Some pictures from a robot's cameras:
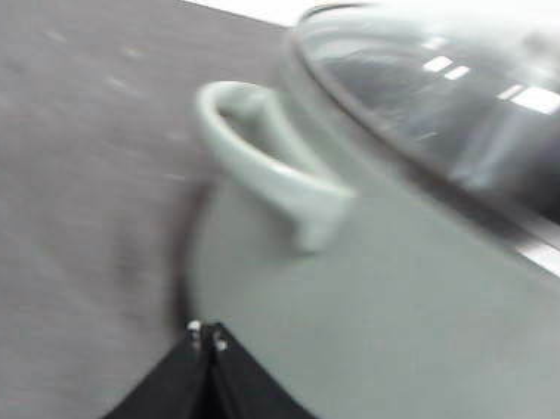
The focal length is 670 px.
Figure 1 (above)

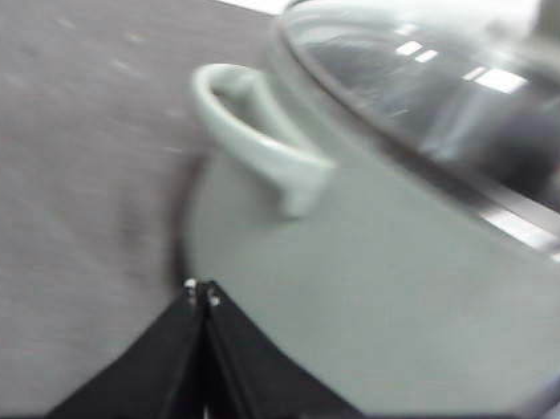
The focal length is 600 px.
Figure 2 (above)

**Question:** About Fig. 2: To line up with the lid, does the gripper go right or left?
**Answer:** right

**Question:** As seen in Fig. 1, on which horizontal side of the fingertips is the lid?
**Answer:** right

